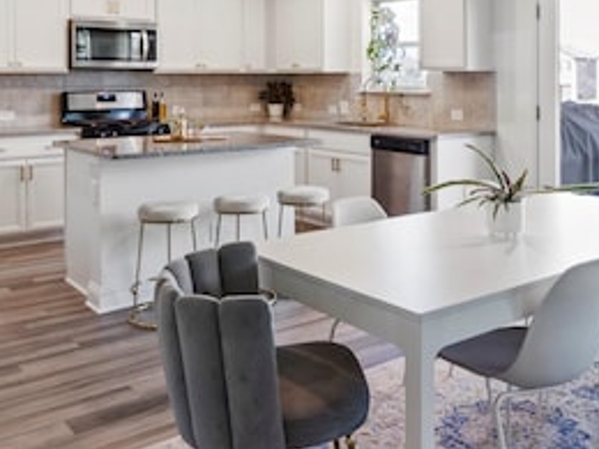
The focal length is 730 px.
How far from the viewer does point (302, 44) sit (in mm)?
6884

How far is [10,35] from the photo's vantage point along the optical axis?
583cm

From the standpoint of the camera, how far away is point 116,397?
10.4 feet

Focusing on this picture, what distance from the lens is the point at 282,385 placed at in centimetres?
202

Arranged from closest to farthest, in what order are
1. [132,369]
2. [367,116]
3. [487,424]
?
[487,424] → [132,369] → [367,116]

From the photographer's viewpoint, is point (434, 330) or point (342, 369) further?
point (342, 369)

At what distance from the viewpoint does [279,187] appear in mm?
4914

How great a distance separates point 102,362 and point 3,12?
3.53 m

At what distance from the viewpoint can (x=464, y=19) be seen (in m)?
5.21

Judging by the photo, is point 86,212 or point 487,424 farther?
point 86,212

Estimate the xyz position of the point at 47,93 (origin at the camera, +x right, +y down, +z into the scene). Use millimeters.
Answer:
(-2186, -1166, 6392)

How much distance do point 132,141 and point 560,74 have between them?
9.73 feet

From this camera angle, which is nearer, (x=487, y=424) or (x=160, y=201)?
(x=487, y=424)

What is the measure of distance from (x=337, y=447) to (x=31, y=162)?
4.30 m

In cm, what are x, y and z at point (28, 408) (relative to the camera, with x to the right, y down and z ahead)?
(-107, 72, 309)

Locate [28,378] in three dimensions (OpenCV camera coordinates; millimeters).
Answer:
(-1179, 658, 3391)

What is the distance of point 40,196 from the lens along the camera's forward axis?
19.6 feet

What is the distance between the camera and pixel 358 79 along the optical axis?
686 cm

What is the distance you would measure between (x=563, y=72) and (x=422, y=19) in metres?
1.21

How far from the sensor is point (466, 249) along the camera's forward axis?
2349mm

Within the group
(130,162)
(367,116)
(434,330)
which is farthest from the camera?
(367,116)

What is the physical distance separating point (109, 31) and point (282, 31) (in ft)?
5.69

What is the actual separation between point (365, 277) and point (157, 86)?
5399 millimetres
